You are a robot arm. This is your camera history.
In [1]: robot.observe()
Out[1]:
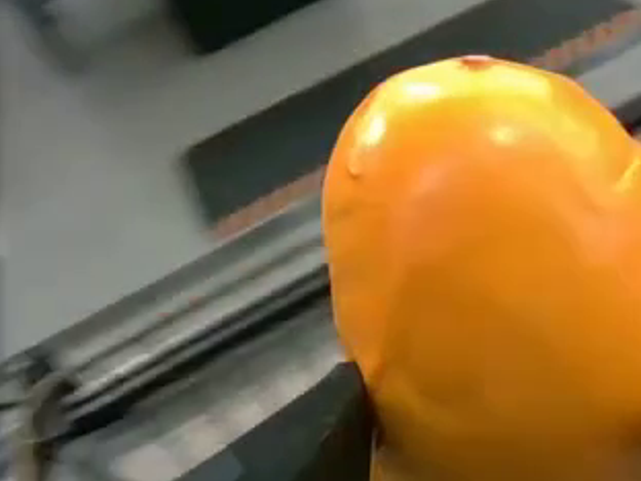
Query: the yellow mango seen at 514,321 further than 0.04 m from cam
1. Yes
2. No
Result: 1
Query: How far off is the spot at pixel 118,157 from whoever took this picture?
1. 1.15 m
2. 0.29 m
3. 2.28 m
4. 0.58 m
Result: 3
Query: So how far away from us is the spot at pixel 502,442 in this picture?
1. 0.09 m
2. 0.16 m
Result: 1
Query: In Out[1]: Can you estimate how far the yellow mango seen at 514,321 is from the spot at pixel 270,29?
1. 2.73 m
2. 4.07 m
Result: 1
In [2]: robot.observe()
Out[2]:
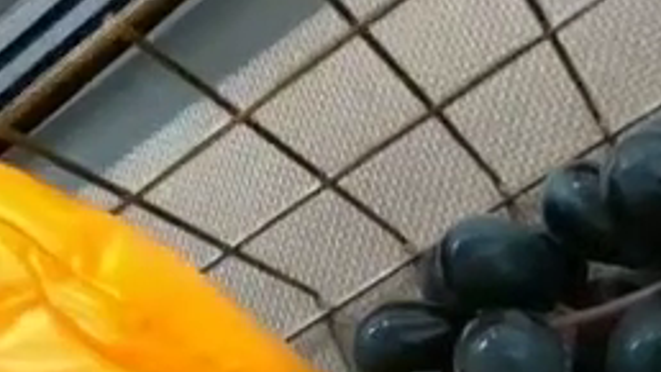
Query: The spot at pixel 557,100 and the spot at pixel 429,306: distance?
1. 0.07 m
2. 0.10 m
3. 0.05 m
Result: 1
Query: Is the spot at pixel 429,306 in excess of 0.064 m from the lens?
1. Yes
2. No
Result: 1
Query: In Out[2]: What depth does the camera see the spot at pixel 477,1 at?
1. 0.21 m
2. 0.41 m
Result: 1
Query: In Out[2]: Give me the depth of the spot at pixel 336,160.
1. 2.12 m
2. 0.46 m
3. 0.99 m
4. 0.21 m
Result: 4
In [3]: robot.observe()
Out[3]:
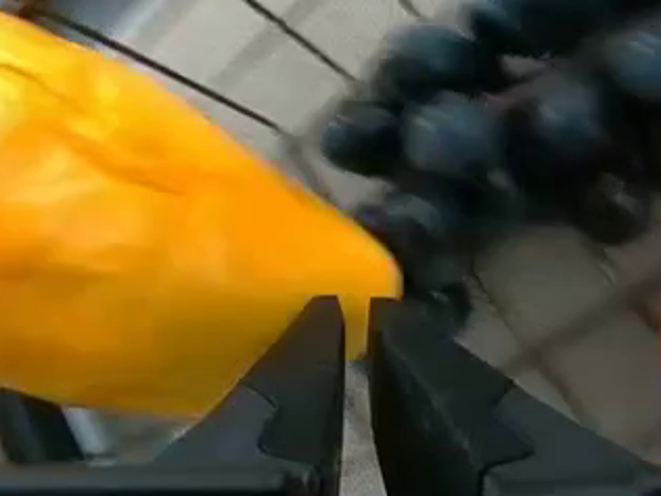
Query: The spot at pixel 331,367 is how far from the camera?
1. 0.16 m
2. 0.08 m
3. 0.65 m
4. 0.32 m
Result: 2
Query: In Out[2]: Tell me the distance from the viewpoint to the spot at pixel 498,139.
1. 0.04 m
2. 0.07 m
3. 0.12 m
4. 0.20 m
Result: 4
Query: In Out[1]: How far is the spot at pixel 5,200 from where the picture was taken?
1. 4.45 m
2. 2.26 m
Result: 2
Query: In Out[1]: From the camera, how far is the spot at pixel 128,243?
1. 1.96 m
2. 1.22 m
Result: 1
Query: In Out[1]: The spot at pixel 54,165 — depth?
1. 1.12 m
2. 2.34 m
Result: 2
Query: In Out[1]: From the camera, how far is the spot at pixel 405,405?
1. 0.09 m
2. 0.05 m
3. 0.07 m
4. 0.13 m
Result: 1
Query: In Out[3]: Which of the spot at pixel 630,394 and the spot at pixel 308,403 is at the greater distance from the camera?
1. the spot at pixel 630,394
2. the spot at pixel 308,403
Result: 1
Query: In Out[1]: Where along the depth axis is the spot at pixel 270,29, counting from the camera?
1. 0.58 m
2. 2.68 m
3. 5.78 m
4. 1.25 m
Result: 2
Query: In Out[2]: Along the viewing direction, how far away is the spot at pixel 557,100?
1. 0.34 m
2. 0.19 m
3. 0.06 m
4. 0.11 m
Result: 2
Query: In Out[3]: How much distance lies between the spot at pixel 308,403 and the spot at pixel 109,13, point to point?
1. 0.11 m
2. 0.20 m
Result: 2
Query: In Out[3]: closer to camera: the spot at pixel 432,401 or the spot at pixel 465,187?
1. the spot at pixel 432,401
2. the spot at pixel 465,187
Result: 1
